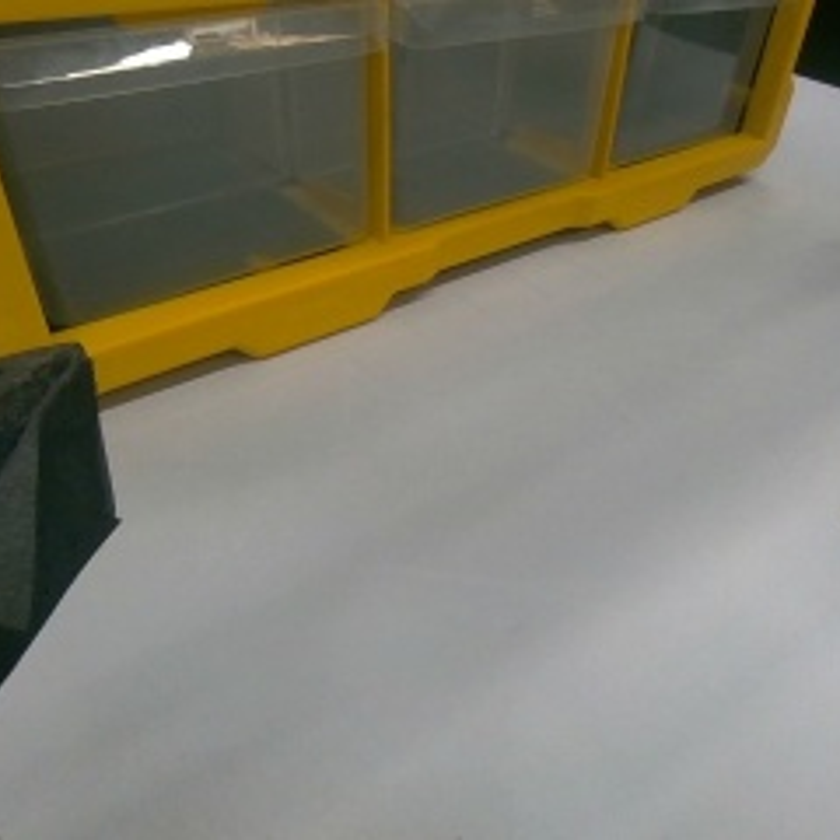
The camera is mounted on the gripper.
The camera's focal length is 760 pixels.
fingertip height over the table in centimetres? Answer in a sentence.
The tips are 8.8 centimeters up.

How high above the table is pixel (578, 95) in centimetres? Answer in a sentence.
Its height is 6.5 centimeters.

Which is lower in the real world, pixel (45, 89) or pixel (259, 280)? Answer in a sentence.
Pixel (259, 280) is lower.

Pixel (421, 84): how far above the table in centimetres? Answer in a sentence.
It's 7.9 centimeters up.

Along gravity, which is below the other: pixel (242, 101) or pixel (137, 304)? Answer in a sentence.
It's pixel (137, 304).

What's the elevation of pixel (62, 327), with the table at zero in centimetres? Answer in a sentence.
Its height is 2.7 centimeters.

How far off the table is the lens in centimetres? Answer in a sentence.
It's 15.1 centimeters up.

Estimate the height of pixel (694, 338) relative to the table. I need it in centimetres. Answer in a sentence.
It's 0.0 centimeters up.

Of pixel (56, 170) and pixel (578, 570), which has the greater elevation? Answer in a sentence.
It's pixel (56, 170).

